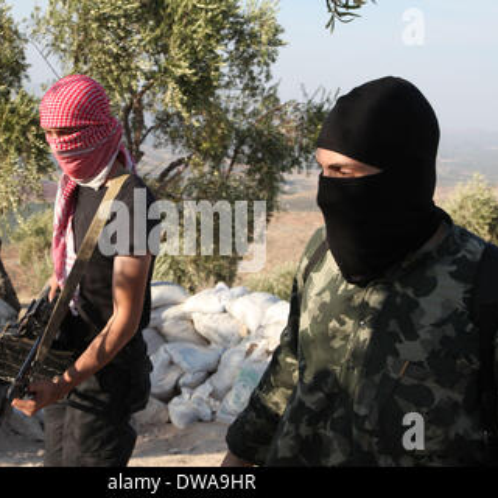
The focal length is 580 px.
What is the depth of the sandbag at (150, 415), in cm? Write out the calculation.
Edge pixels: (133, 417), (169, 417)
Real span ≈ 29.7 cm
Span in pixels = 169 - 133 = 36 px
Distance from the camera = focal length × real span / span in pixels = 580 × 29.7 / 36 = 478.5 cm
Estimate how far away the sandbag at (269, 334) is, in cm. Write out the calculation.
Edge pixels: (264, 342), (284, 324)
Real span ≈ 23.3 cm
Span in pixels = √((284 - 264)² + (342 - 324)²) = 27 px
Distance from the camera = focal length × real span / span in pixels = 580 × 23.3 / 27 = 500.5 cm
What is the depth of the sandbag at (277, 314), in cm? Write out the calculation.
Edge pixels: (264, 312), (289, 312)
Real span ≈ 21.7 cm
Span in pixels = 289 - 264 = 25 px
Distance from the camera = focal length × real span / span in pixels = 580 × 21.7 / 25 = 503.4 cm
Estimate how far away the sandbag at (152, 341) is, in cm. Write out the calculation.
Edge pixels: (144, 331), (159, 348)
Real span ≈ 21.7 cm
Span in pixels = √((159 - 144)² + (348 - 331)²) = 23 px
Distance from the camera = focal length × real span / span in pixels = 580 × 21.7 / 23 = 547.2 cm
